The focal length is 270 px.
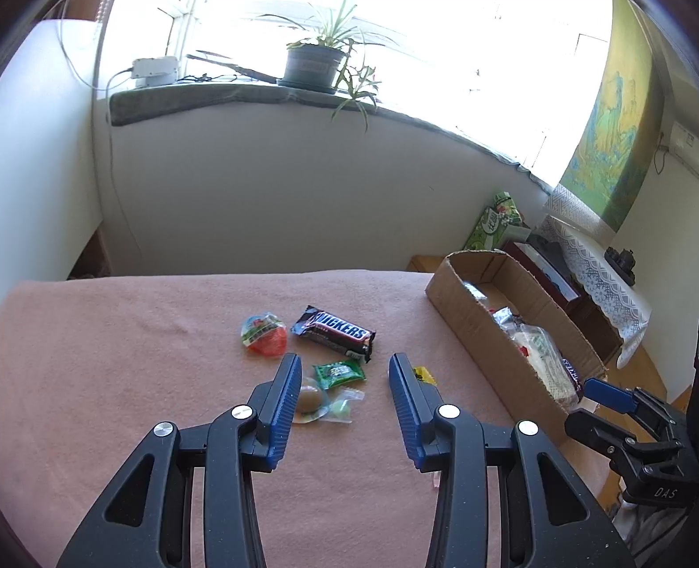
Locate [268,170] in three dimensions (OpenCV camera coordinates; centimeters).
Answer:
(-18.3, -25.9, 56.0)

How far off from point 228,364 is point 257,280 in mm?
109

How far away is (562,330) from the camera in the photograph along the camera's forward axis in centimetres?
30.0

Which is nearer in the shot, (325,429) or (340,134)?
(325,429)

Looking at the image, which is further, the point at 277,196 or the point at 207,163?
the point at 277,196

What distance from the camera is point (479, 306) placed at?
25.4 cm

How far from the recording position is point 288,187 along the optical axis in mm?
607

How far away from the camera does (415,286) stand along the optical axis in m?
0.350

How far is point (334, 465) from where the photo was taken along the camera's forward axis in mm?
168

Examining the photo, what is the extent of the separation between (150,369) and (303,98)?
0.555 meters

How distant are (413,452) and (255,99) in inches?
23.92

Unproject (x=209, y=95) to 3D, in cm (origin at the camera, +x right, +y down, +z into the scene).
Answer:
(-28.0, -38.6, 39.9)

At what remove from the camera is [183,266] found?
64.0 cm

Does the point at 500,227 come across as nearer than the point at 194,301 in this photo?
No

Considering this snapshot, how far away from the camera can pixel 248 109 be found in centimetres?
45.0

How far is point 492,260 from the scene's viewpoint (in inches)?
14.60

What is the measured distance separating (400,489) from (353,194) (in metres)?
0.649

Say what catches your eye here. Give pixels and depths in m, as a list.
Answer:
- cardboard box [456, 302]: 0.286 m
- cloth-covered table [130, 349]: 0.178 m
- potted plant [313, 63]: 0.439 m
- green candy [339, 374]: 0.223 m
- red jelly cup [264, 335]: 0.221 m
